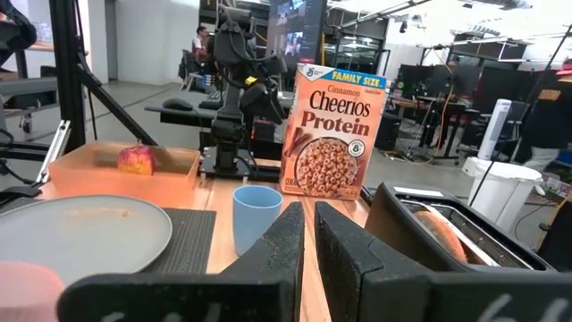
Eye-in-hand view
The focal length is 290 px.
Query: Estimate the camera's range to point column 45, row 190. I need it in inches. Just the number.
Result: 22.3
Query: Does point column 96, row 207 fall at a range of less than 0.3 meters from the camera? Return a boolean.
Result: False
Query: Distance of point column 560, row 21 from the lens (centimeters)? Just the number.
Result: 440.7
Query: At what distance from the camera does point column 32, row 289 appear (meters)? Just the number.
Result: 0.289
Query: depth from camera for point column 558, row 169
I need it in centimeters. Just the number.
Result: 381.5
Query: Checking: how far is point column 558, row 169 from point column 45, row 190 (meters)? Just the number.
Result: 5.267
